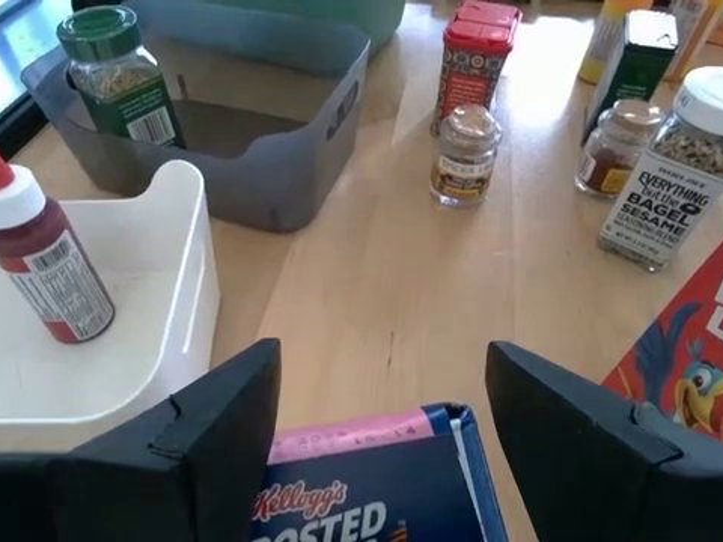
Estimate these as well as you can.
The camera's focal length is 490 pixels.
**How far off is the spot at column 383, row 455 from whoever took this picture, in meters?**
approx. 0.102 meters

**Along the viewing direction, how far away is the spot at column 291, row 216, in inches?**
approx. 12.1 inches

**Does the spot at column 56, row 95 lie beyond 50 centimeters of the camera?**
no

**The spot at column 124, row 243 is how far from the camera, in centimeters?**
approx. 27.1 centimeters

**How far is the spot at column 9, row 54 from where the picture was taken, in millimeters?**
approx. 2208 millimeters

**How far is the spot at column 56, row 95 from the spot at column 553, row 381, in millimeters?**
approx. 347 millimeters

